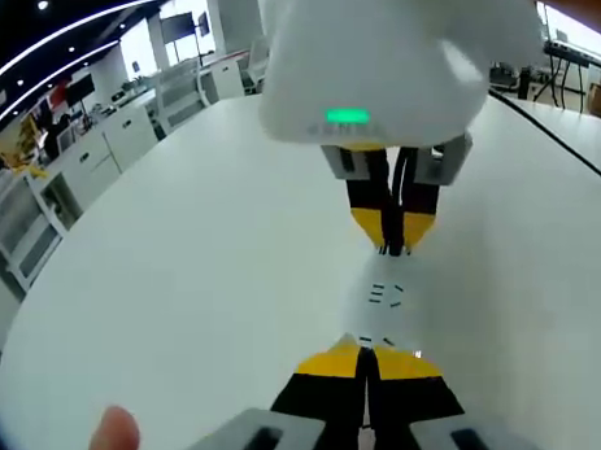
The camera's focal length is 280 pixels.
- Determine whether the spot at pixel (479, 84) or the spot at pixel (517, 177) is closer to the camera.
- The spot at pixel (479, 84).
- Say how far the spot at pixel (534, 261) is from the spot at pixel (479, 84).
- 7.6 inches.
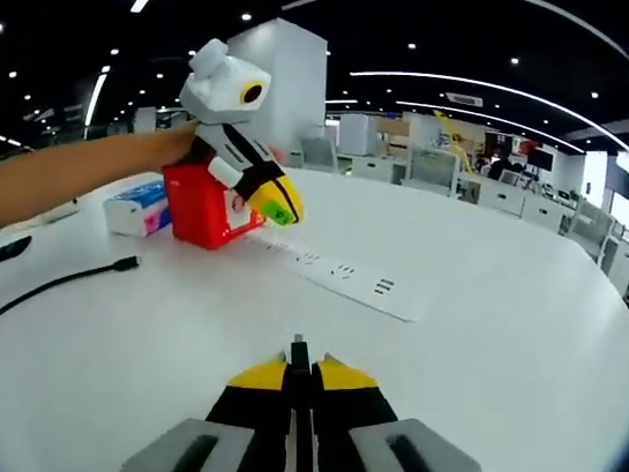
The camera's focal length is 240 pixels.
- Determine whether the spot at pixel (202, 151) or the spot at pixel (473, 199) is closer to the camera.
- The spot at pixel (202, 151).
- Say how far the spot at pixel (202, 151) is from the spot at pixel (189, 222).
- 3.7 inches.
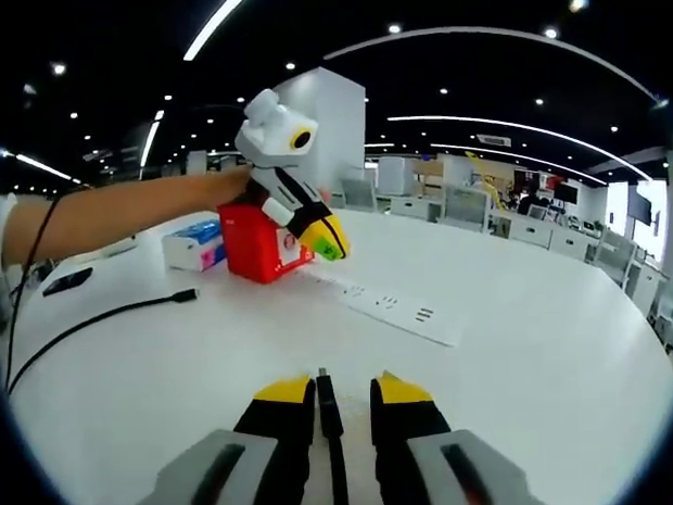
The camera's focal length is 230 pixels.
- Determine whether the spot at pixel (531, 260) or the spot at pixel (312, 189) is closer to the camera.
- The spot at pixel (312, 189).
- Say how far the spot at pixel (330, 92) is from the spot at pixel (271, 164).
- 126.7 inches.
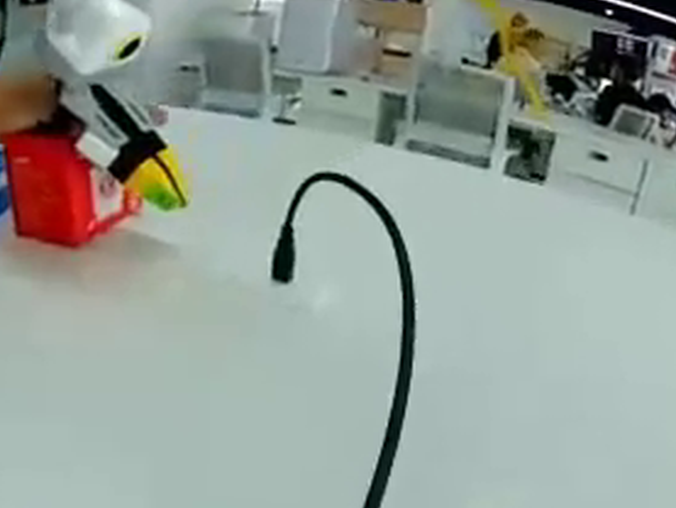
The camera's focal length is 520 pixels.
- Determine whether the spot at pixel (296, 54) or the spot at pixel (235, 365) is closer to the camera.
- The spot at pixel (235, 365).
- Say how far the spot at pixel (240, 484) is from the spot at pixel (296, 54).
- 91.7 inches.
